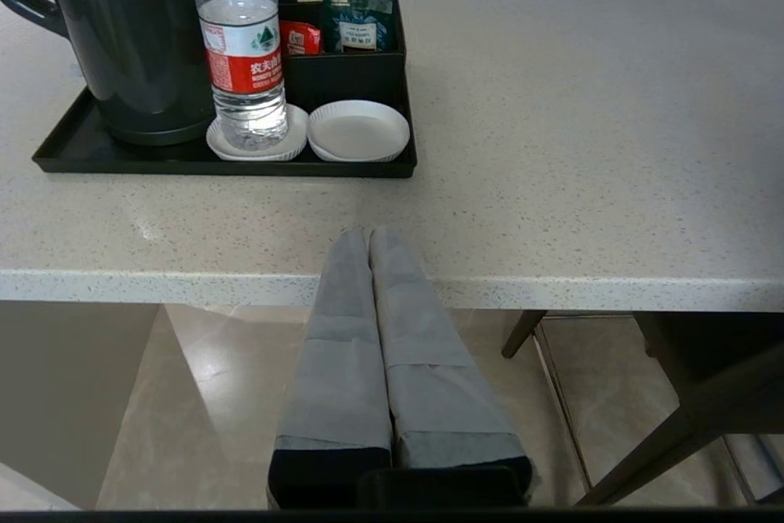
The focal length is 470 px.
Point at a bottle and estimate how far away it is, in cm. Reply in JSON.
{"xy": [239, 22], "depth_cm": 35.7}
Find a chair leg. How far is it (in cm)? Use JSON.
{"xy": [510, 349], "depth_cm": 117.6}
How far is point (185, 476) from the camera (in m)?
1.07
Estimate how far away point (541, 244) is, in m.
0.38
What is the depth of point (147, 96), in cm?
42.2
